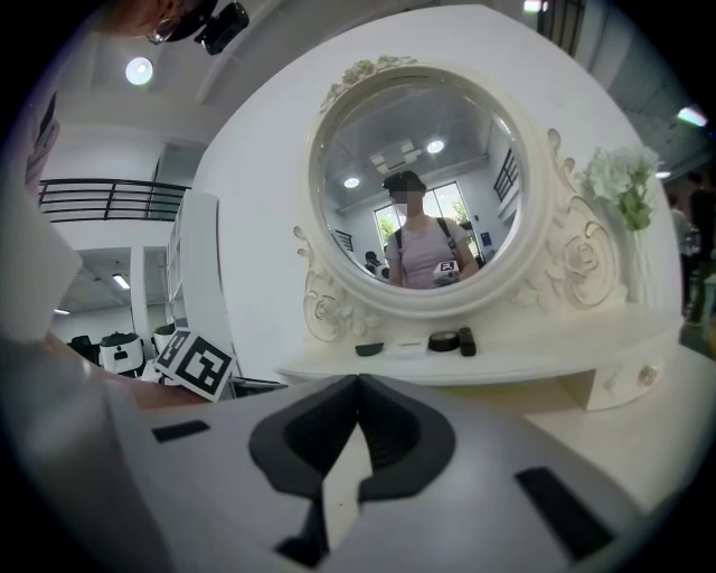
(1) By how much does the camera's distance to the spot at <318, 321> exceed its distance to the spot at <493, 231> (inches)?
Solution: 6.8
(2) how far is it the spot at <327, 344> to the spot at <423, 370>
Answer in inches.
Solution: 10.2
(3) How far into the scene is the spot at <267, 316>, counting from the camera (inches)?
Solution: 23.5
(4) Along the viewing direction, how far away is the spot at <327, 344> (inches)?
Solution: 15.7
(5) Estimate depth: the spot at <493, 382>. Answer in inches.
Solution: 5.5
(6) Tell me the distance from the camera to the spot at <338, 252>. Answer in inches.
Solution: 14.3
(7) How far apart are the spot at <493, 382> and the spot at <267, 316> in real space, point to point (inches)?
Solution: 26.5
